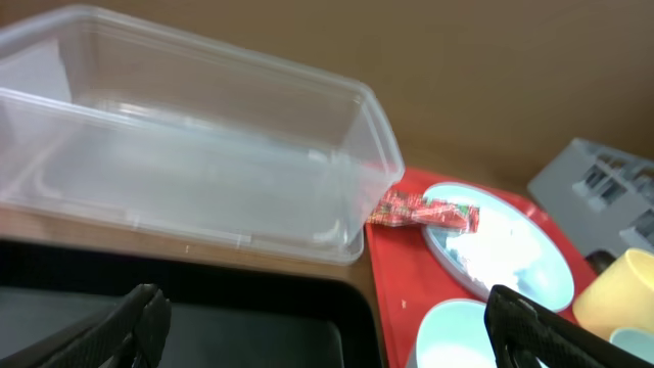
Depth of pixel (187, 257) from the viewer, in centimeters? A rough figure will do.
~26cm
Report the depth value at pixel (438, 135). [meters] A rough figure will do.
~0.62m
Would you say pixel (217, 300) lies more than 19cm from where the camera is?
yes
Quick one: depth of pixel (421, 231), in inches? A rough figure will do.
~15in
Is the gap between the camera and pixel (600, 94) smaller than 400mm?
no
